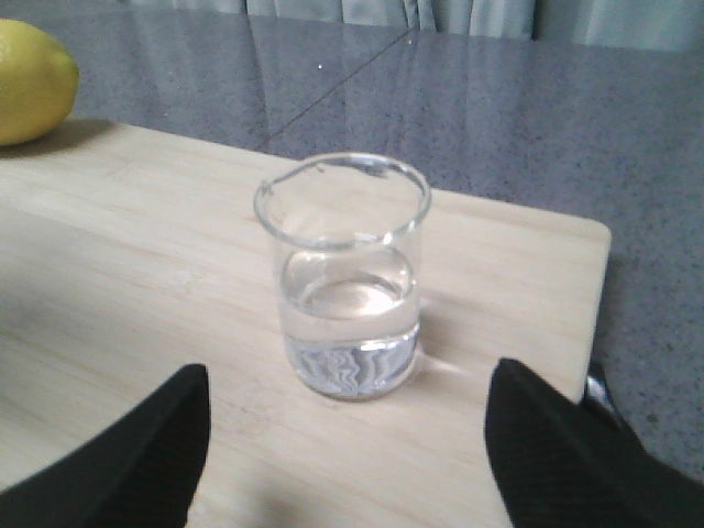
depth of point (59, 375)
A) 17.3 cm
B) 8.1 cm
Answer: A
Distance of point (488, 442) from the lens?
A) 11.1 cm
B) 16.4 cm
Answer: A
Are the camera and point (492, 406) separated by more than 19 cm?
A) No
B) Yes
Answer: A
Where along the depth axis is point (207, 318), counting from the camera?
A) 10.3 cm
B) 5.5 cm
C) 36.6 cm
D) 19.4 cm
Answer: D
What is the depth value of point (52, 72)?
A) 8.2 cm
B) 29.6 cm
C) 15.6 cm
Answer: B
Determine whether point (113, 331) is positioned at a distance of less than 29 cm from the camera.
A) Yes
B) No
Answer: A
